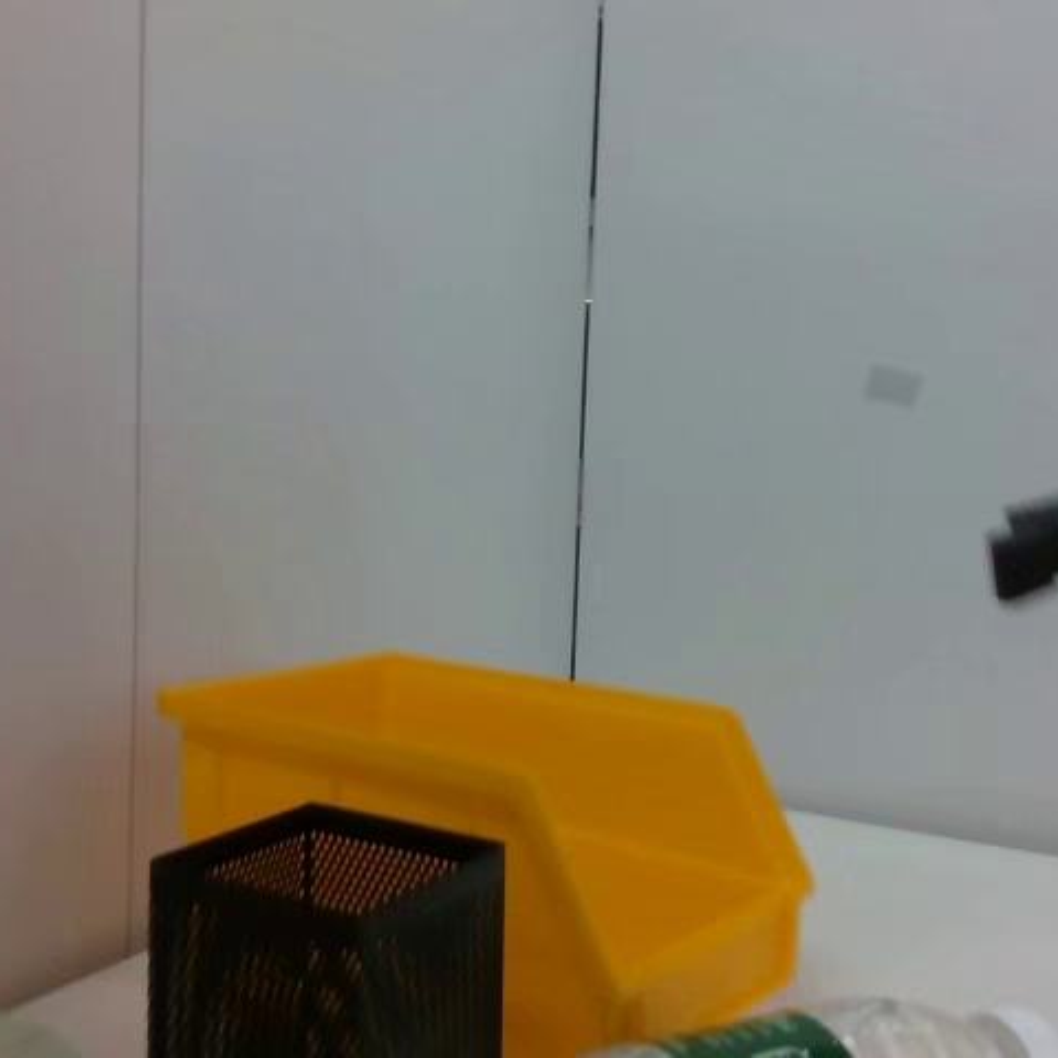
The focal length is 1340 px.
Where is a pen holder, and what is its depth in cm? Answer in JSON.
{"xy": [327, 924], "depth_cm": 32.4}
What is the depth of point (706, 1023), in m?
0.45
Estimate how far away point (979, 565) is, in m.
0.78
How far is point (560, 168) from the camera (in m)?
0.86
